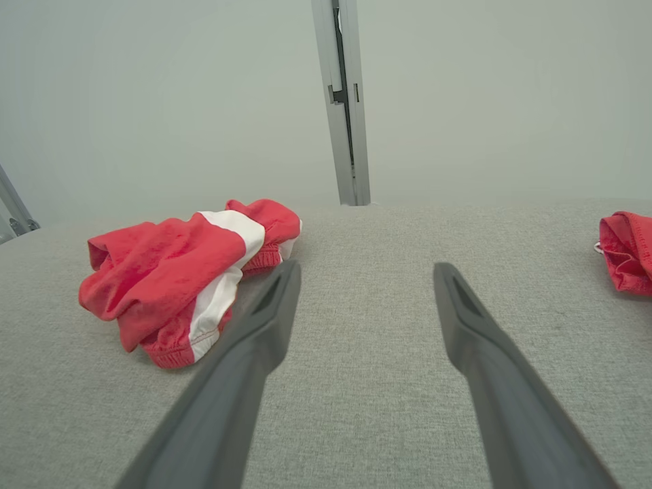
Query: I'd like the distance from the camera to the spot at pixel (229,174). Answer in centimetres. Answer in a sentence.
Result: Along the camera's viewing axis, the spot at pixel (229,174) is 83.5 cm out.
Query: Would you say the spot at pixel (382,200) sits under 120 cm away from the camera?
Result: Yes.
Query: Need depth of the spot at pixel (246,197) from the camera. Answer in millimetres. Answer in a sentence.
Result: Seen from the camera, the spot at pixel (246,197) lies at a depth of 851 mm.
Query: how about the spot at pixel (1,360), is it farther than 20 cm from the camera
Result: Yes.
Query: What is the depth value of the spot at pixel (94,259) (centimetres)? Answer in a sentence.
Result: The spot at pixel (94,259) lies at roughly 31.0 cm from the camera.
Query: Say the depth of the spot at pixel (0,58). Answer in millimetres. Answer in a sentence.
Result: The distance from the camera to the spot at pixel (0,58) is 811 mm.
